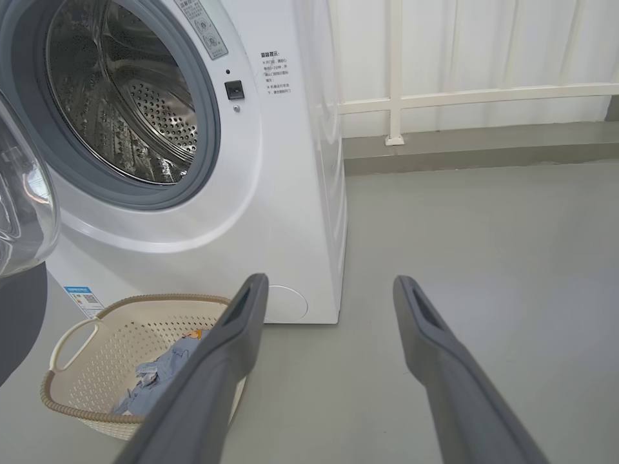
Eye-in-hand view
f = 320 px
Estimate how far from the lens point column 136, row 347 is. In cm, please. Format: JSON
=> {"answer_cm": 60.2}
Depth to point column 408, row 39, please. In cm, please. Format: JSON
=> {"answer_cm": 101.0}
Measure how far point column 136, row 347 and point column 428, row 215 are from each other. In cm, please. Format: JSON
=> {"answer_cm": 76.9}
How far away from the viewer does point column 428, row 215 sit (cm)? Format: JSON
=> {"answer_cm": 89.3}
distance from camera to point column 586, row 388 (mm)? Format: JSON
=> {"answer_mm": 443}
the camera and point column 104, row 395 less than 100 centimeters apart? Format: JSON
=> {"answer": true}
